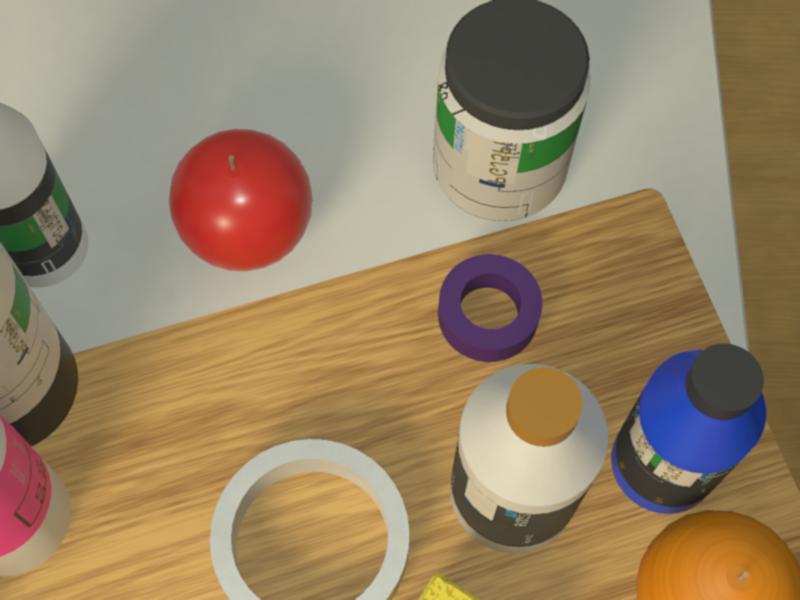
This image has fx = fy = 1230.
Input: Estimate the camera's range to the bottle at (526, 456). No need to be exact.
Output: Approx. 0.51 m.
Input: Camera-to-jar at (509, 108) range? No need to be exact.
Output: Approx. 0.59 m.
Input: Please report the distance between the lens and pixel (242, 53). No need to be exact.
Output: Approx. 0.73 m.
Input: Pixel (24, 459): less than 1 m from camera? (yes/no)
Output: Yes.
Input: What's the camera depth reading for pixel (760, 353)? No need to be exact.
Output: Approx. 1.33 m.
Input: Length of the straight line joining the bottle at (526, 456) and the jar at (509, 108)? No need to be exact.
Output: Approx. 0.17 m.
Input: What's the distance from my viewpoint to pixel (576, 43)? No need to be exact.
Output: Approx. 0.60 m.
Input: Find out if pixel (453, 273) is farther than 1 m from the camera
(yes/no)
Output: No.
